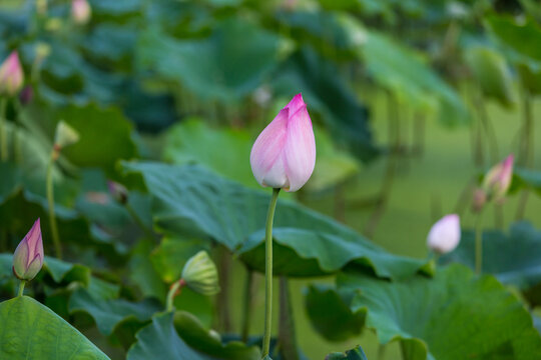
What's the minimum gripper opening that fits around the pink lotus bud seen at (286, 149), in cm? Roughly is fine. 7 centimeters
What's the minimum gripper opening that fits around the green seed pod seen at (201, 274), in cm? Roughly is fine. 6 centimeters
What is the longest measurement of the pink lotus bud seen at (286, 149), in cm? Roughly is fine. 10 centimeters
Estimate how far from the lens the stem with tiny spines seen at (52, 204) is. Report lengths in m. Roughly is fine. 1.50 meters
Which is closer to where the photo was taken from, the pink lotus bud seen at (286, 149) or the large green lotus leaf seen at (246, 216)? the pink lotus bud
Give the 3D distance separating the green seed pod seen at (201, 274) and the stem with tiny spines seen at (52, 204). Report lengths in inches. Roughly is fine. 12 inches
